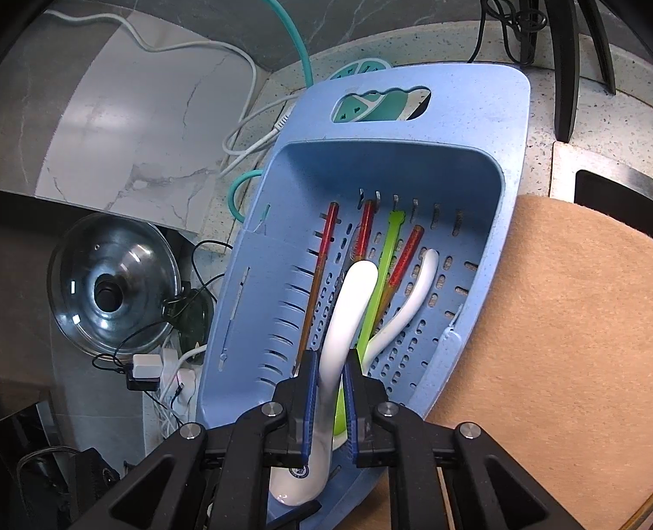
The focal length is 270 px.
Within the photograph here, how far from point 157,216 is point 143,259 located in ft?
0.553

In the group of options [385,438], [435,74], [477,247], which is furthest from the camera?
[477,247]

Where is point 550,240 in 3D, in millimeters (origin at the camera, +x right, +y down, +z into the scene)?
(116, -16, 101)

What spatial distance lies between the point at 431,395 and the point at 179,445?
3.51 inches

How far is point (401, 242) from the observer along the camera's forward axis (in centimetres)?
19.5

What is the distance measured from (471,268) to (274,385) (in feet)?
0.722

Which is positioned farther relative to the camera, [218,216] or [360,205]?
[218,216]

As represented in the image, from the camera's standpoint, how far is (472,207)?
0.469 feet

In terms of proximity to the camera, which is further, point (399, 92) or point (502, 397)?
point (399, 92)

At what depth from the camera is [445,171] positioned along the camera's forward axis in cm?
12.6

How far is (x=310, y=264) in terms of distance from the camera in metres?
0.244

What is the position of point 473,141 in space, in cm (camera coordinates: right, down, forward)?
(6.5, -5.7, 9.7)

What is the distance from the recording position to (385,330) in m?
0.173

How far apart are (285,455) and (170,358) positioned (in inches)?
17.08

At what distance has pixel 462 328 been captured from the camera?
0.087 m

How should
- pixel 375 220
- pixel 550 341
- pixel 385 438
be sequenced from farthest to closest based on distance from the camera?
pixel 375 220, pixel 550 341, pixel 385 438

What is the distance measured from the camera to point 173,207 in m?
0.328

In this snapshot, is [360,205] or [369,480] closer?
[369,480]

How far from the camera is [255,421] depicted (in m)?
0.068

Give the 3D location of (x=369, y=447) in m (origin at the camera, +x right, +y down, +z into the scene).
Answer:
(0.012, 0.051, 0.062)

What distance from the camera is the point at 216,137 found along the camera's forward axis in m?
0.337

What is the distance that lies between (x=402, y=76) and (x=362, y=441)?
18.6 centimetres

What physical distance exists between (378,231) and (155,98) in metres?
0.342
